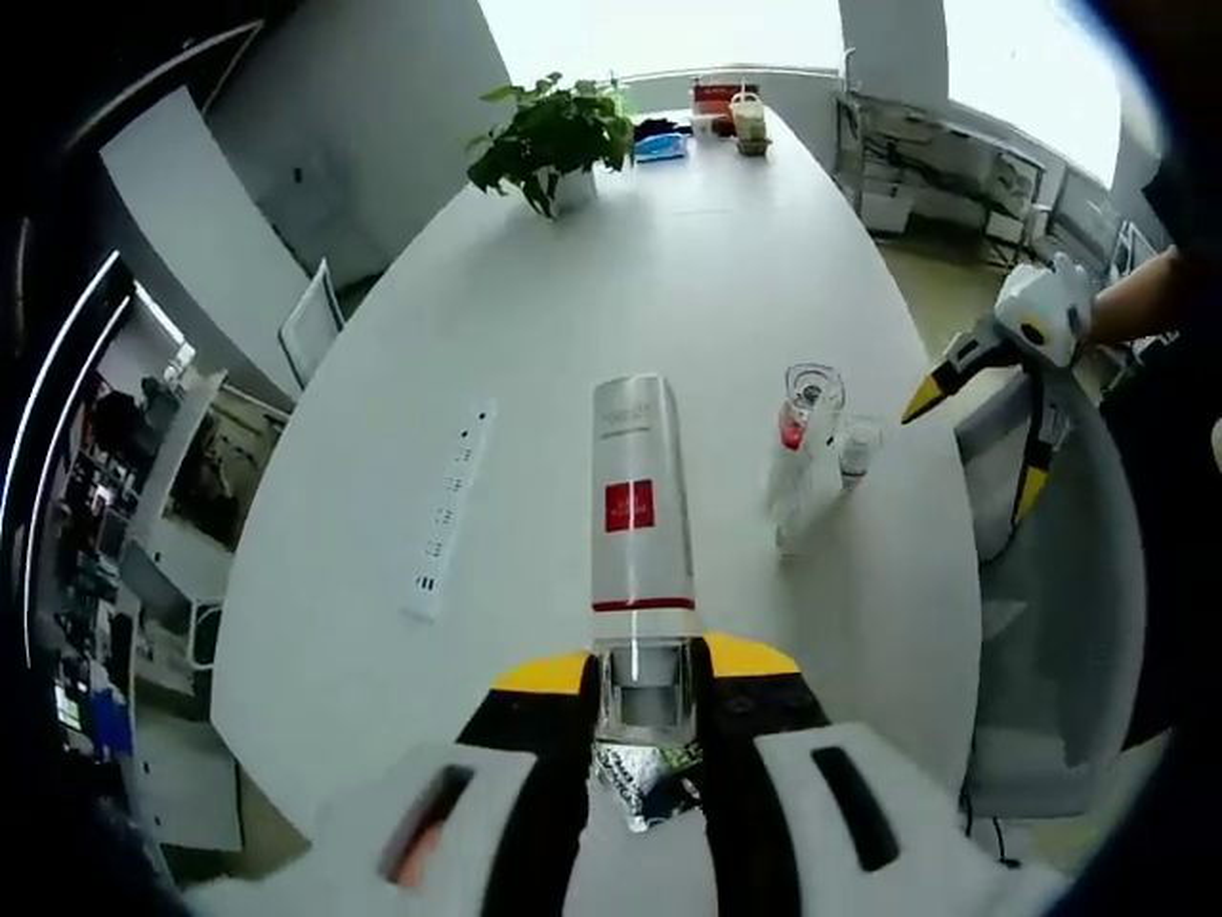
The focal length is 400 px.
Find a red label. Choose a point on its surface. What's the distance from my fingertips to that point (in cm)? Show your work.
Where the fingertips would meet: pixel (610, 612), depth ≈ 12.4 cm
Red label: pixel (631, 497), depth ≈ 11.9 cm
Ahead = object depth - fingertip depth = 11.9 - 12.4 = -0.5 cm
Right of the fingertips ≈ 0.6 cm
Down from the fingertips ≈ -3.9 cm
Distance = sqrt(ahead^2 + right^2 + down^2) = sqrt((-0.5)^2 + 0.6^2 + (-3.9)^2) = 4.0 cm
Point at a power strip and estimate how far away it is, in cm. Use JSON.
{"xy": [430, 562], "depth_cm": 42.3}
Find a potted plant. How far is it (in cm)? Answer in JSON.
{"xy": [562, 132], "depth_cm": 59.4}
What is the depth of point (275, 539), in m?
0.52
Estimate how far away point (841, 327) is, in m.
0.45
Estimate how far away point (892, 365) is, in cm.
40.5
